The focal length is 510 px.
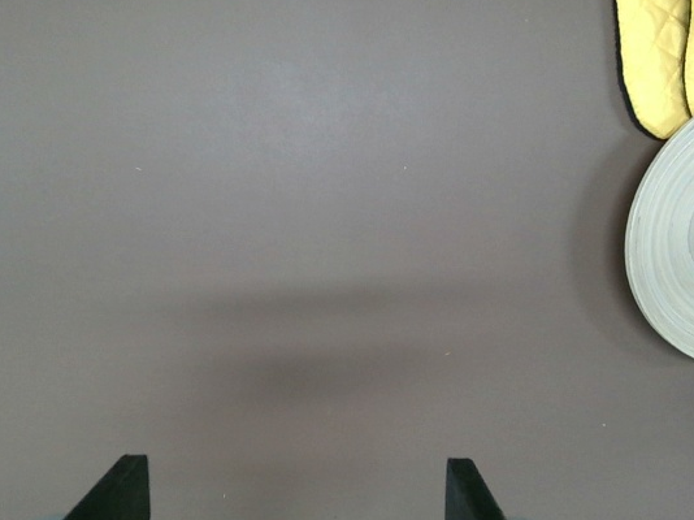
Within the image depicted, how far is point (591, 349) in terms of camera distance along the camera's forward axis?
581 millimetres

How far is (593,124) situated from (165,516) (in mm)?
659

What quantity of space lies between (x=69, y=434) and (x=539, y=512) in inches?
22.42

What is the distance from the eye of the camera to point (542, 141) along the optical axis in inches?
21.42

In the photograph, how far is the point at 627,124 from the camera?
1.791 feet

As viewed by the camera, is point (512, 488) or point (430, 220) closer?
point (430, 220)

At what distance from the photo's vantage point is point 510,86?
0.534 metres

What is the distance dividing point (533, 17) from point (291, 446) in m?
0.533

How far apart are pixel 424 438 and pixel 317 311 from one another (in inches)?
7.83

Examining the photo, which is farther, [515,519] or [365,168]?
[515,519]

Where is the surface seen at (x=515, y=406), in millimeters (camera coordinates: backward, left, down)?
(-587, -196, 171)

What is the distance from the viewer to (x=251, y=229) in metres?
0.539

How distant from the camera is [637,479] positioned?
1.999 ft

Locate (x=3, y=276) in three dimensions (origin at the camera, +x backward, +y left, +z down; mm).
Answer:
(-532, 374, 18)

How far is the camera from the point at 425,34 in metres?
0.522

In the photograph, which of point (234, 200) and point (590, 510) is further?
point (590, 510)

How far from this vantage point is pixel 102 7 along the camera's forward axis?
501 mm

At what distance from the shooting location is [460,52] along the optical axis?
526 mm

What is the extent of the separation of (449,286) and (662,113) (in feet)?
0.915

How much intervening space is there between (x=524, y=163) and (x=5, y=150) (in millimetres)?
546

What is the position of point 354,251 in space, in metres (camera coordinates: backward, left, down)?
(-0.549, -0.007, -0.009)
